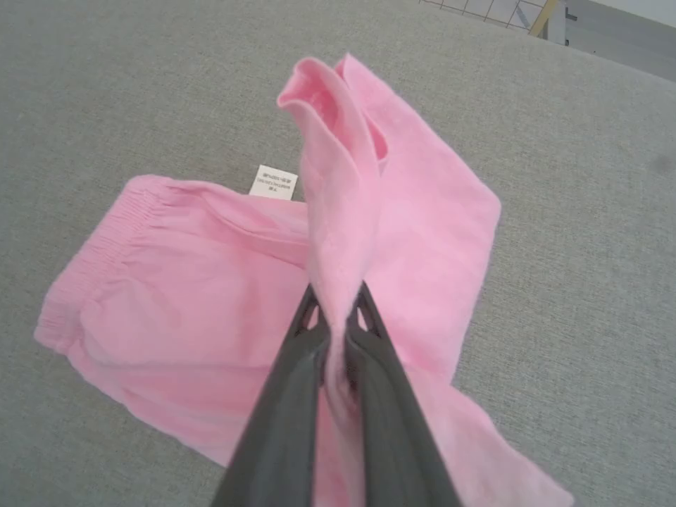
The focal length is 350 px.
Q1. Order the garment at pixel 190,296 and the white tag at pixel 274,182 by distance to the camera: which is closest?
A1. garment

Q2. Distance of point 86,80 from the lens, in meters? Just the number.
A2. 0.254

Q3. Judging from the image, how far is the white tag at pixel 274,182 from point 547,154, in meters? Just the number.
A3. 0.195

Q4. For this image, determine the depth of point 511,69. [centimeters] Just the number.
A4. 28.9

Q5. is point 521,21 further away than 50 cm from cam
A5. Yes

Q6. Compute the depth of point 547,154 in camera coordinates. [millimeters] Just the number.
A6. 252

